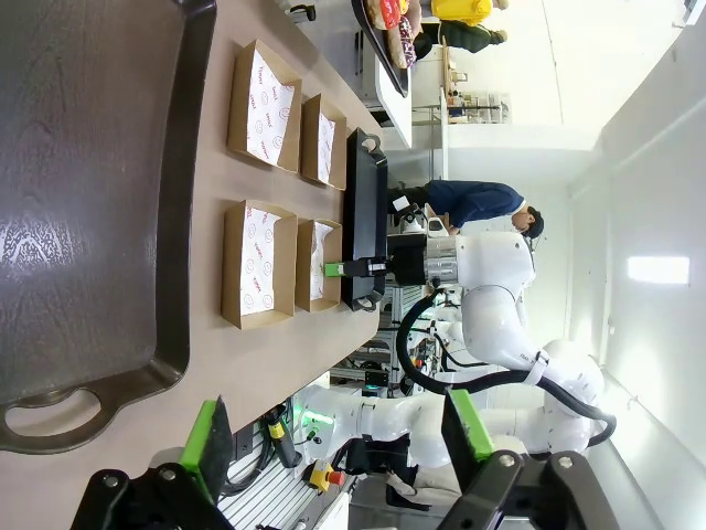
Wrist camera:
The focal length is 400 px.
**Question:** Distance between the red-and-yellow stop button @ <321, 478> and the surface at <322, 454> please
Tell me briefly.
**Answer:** I get 94 mm.

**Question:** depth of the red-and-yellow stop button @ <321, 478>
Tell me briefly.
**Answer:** I'd estimate 1004 mm.

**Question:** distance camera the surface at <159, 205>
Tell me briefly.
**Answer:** Close to 326 mm.

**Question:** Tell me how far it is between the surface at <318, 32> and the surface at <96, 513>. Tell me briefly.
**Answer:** Straight line: 2927 mm.

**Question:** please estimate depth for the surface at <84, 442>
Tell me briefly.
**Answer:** Somewhere near 209 mm.

